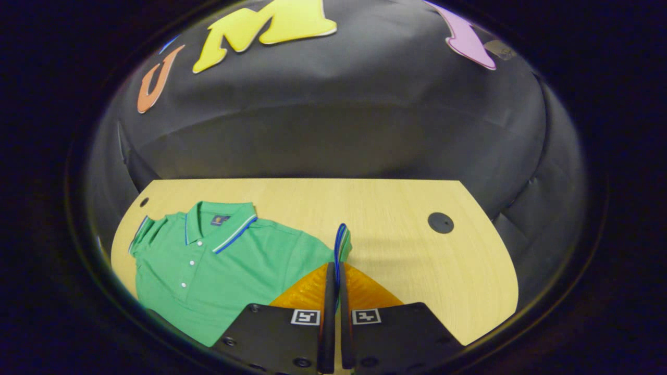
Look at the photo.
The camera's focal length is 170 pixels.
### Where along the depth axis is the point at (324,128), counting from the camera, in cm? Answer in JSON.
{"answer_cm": 29.7}

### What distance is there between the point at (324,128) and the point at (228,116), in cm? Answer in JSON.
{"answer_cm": 21.6}

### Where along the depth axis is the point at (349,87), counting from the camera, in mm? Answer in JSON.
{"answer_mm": 236}

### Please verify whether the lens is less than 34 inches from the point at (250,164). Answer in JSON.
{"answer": true}

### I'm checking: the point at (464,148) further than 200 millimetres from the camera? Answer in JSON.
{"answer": true}

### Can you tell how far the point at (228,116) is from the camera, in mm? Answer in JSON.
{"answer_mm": 267}

